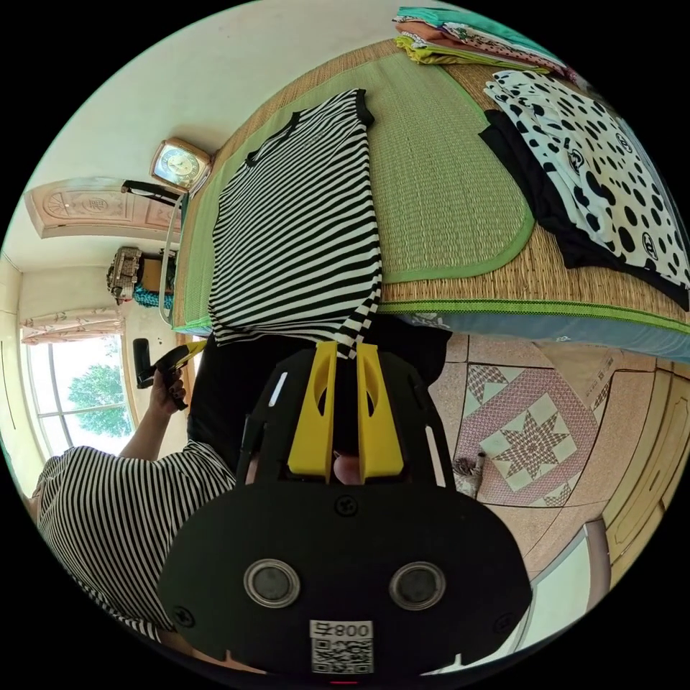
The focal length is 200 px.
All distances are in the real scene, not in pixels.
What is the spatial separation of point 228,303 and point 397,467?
49.2cm

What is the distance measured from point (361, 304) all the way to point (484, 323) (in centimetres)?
13.9

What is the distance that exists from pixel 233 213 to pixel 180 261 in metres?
0.702

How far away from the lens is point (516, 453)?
51.3cm

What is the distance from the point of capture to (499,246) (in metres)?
0.146

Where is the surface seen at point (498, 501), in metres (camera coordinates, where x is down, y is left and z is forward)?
(0.608, -0.610, 0.536)

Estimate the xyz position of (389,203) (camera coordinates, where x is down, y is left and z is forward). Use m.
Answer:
(-0.180, -0.051, 0.204)

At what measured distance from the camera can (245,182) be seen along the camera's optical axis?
399 millimetres

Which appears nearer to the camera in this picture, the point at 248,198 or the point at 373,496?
the point at 373,496

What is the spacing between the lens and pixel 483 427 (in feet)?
1.931

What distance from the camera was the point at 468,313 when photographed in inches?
7.07

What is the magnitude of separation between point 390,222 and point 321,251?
104 mm

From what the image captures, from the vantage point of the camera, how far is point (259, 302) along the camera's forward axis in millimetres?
348

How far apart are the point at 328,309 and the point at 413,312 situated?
11.3cm

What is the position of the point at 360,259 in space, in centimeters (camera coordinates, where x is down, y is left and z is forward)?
(-11.1, -1.5, 22.7)

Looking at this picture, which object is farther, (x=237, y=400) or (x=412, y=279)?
(x=237, y=400)

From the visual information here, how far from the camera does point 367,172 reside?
20.8 cm

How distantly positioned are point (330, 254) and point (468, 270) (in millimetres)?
173

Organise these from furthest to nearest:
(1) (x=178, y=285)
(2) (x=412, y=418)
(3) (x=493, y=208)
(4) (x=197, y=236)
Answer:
(1) (x=178, y=285)
(4) (x=197, y=236)
(3) (x=493, y=208)
(2) (x=412, y=418)

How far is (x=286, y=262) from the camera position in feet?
0.995

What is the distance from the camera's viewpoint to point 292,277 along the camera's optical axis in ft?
0.970

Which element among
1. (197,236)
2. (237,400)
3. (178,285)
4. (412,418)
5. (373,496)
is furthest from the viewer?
(178,285)

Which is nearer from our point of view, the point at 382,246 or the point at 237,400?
the point at 382,246
